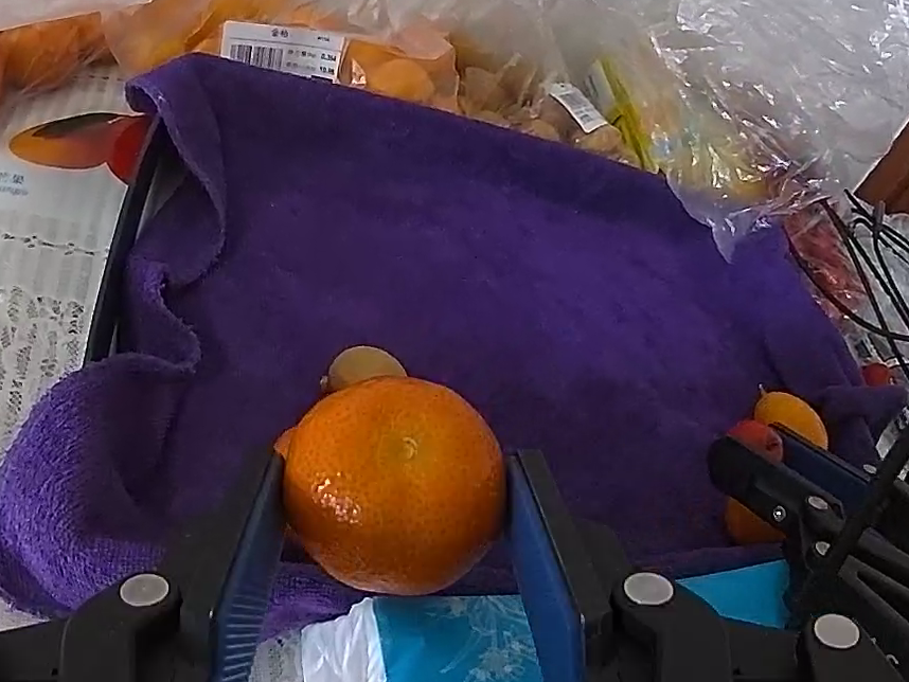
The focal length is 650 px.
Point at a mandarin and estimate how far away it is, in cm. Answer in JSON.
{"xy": [395, 484], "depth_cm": 10.3}
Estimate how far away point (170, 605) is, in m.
0.072
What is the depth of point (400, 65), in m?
0.281
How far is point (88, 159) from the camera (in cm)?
24.1
